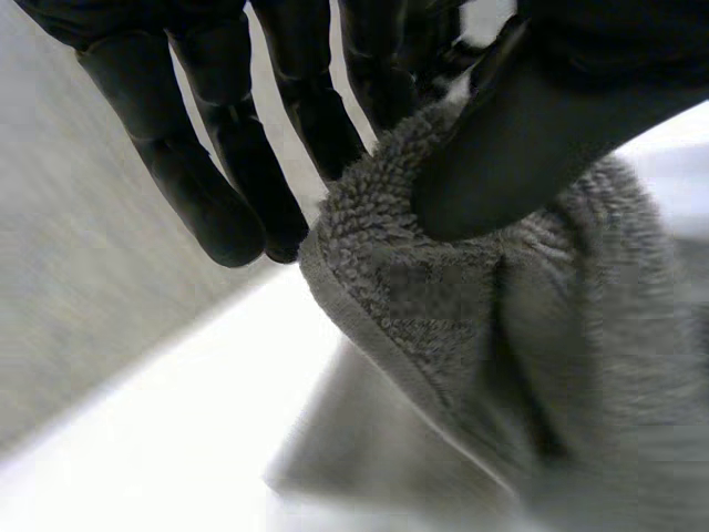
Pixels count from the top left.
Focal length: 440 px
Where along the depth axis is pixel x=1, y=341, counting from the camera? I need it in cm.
56.5
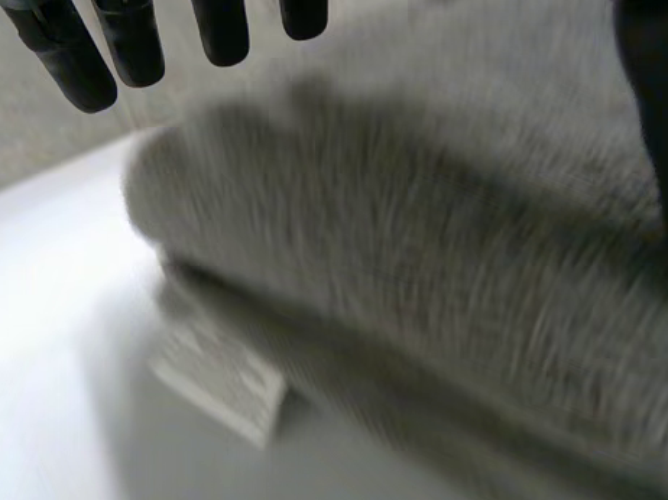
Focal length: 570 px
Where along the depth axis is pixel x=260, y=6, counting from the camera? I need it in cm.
65.7
